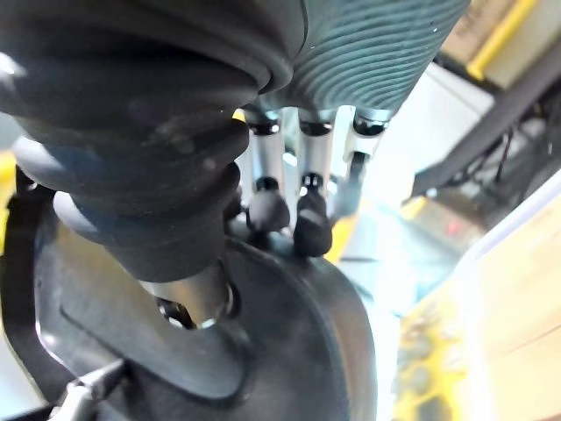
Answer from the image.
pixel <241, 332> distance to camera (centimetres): 13.2
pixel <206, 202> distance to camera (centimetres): 7.1
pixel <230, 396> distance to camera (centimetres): 15.2
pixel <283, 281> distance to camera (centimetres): 11.1
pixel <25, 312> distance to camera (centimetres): 25.9
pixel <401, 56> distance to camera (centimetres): 8.1
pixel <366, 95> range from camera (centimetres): 9.4
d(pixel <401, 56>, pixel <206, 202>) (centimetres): 7.4
